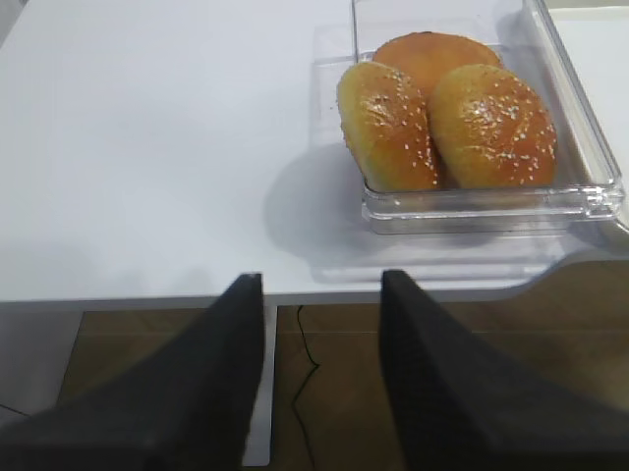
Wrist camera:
Prompt: Depth-wise, pixel column 227, row 274 or pixel column 554, row 402: which comes first? Use a full sentence.
Response: Between pixel column 227, row 274 and pixel column 554, row 402, the one that comes first in depth is pixel column 554, row 402.

Prompt: Between pixel column 608, row 105 and pixel column 570, row 216, what's closest to the camera? Use a full sentence.
Response: Of pixel column 570, row 216 and pixel column 608, row 105, the one nearer the lens is pixel column 570, row 216.

Prompt: For this image, determine the depth of pixel column 451, row 60. I need it in millimeters. Use a full sentence.
Response: From the viewpoint of this photo, pixel column 451, row 60 is 321 millimetres away.

Prompt: Tell me the distance between the camera and pixel column 14, row 213. I need it in millimeters. Use a full sentence.
Response: Looking through the camera, pixel column 14, row 213 is about 336 millimetres away.

Prompt: Check whether the distance from the camera to pixel column 356, row 420 is below 1700 millimetres. Write 1 for yes and 0 for no.
Response: 1

